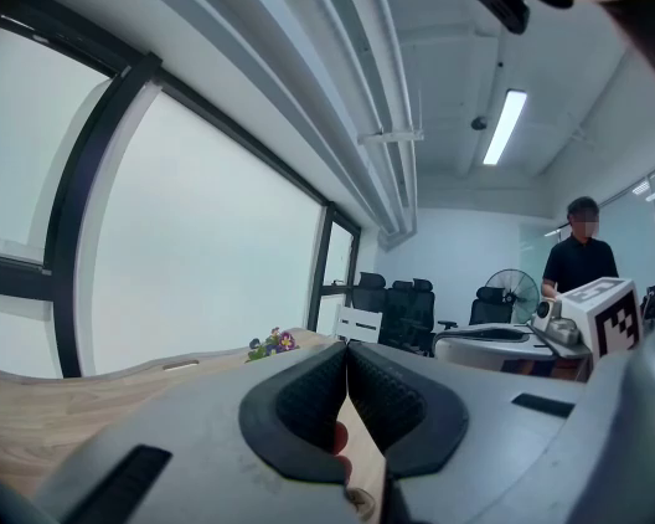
How far away from the viewer does the spot at (267, 214) sit? 1.23 metres
Where along the depth axis is the spot at (372, 225), counting from the camera? 2.35 metres
Tell me the distance from the viewpoint to the spot at (386, 195). 1.89 metres
